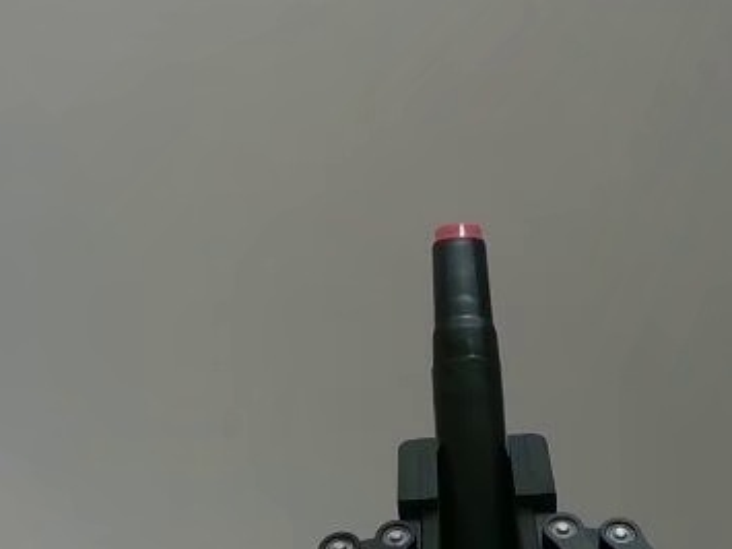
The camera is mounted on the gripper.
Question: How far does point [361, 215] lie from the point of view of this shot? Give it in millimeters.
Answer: Roughly 355 mm from the viewpoint.

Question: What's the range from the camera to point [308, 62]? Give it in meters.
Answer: Around 0.353 m.

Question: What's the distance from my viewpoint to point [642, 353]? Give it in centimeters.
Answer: 31.6 cm from the camera.

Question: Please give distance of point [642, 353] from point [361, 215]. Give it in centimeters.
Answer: It's about 13.1 cm.

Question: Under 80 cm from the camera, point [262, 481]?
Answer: yep

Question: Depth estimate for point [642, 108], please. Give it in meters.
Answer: About 0.301 m.

